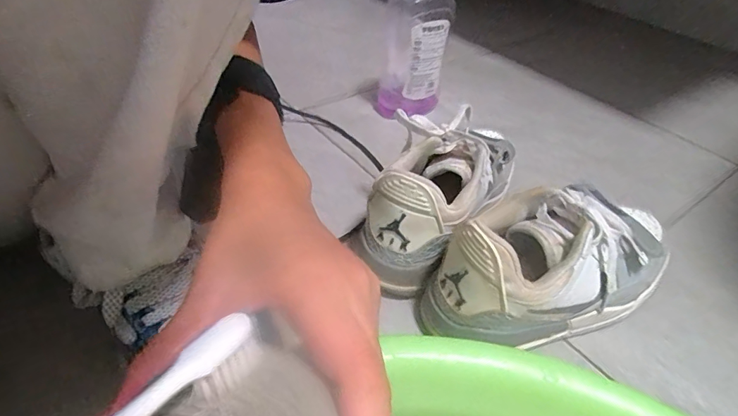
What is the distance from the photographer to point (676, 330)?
1.190ft

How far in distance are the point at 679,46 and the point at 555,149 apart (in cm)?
43.4

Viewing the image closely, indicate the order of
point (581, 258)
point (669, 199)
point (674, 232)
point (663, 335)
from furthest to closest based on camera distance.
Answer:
point (669, 199) > point (674, 232) > point (663, 335) > point (581, 258)

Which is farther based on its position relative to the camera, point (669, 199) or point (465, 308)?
point (669, 199)

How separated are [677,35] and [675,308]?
0.670m

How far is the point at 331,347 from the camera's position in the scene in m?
0.137

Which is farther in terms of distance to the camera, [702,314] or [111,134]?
[702,314]

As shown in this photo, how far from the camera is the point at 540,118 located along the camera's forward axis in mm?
626

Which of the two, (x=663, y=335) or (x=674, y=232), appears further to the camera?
(x=674, y=232)

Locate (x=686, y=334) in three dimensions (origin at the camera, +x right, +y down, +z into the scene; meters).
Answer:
(0.258, 0.103, 0.358)

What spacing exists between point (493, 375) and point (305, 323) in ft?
0.306

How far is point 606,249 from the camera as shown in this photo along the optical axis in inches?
12.60

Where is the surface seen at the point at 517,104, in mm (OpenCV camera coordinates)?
(215, -150, 643)

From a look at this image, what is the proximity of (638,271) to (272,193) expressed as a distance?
30.9 cm

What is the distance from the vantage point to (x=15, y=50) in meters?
0.148

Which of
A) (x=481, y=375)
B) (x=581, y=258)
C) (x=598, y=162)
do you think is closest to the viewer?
(x=481, y=375)

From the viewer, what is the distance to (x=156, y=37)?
12.7 centimetres

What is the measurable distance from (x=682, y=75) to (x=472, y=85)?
0.420 meters

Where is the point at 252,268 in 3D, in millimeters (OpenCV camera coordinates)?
(-41, 22, 156)

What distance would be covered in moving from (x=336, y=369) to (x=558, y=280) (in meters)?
0.205

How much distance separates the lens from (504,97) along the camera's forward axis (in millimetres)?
651

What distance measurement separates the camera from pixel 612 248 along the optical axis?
320 millimetres
